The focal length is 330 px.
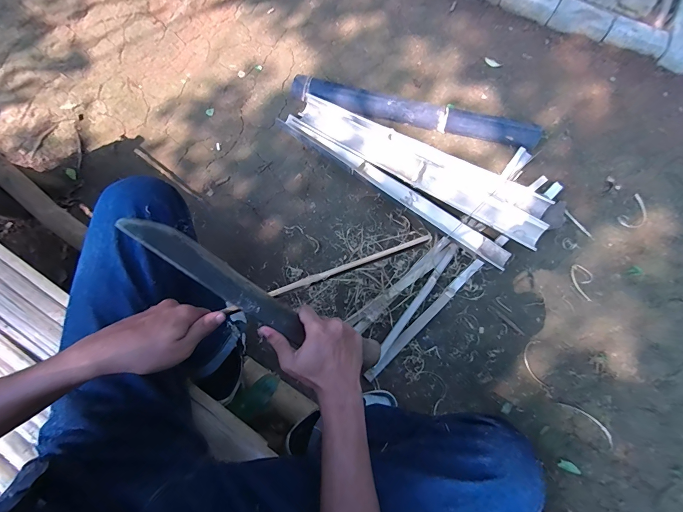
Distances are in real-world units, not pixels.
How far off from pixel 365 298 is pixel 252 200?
524 millimetres

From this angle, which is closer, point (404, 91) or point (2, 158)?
point (2, 158)

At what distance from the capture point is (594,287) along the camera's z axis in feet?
3.468

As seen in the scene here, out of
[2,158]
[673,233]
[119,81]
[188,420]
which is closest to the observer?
[188,420]

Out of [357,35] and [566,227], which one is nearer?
[566,227]

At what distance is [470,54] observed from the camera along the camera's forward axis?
4.473 feet

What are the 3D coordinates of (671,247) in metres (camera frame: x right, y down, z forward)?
(1.101, -0.029, 1.112)

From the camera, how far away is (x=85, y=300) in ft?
1.418

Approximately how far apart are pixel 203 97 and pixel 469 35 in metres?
1.126

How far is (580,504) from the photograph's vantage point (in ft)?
2.916

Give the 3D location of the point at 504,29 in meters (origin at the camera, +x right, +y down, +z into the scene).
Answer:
(0.686, -0.950, 1.400)

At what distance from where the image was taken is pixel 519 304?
3.398 ft

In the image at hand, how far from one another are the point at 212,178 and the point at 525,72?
128.5cm

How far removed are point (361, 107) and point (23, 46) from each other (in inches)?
53.11

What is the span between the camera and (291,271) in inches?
42.11

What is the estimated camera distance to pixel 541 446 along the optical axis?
0.918 metres

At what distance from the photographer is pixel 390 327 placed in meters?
1.001

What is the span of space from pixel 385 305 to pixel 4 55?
5.668 feet

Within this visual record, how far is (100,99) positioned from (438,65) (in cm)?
132.4

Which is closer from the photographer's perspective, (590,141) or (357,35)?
(590,141)

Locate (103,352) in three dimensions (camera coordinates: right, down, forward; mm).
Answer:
(-217, 88, 305)

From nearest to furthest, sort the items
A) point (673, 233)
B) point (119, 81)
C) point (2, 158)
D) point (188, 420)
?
point (188, 420)
point (2, 158)
point (673, 233)
point (119, 81)

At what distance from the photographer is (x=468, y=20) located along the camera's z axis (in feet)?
4.697
